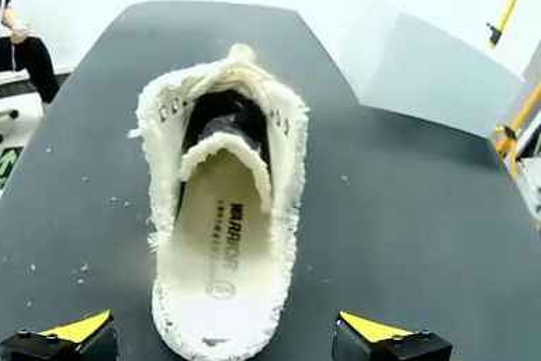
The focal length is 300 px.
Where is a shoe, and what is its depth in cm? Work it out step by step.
Location: (221, 131)
Endpoints: (151, 205), (298, 205)
Apparent span = 298 - 151 = 147 px
Real span ≈ 7.5 cm
Depth = focal length × real span / apparent span = 300 × 7.5 / 147 = 15.3 cm
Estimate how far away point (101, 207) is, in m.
0.218
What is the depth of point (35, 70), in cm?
105.6
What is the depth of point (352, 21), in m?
0.326
